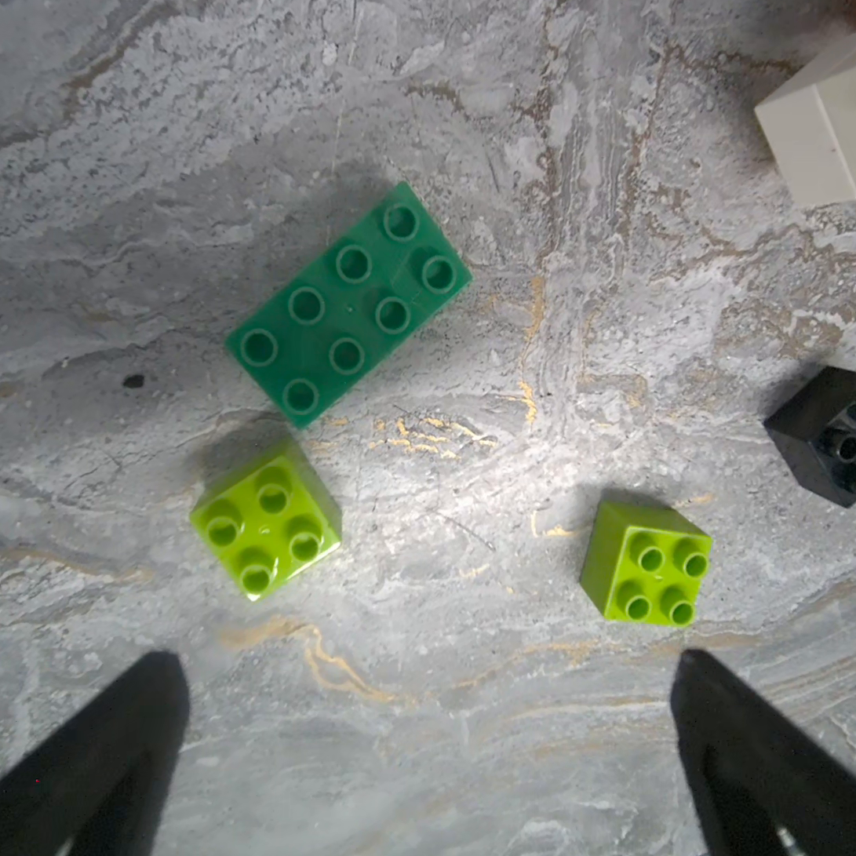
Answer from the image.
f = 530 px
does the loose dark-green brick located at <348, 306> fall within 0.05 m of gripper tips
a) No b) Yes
a
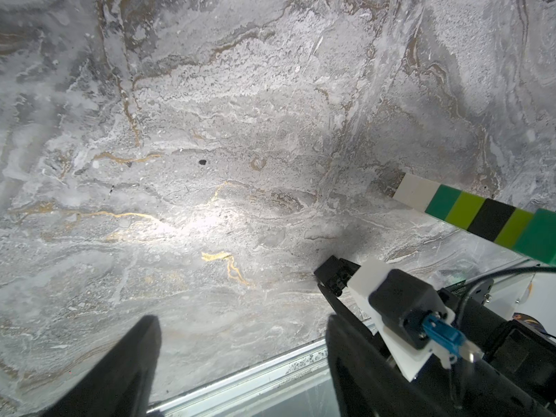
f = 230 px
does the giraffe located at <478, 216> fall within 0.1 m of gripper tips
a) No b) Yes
a
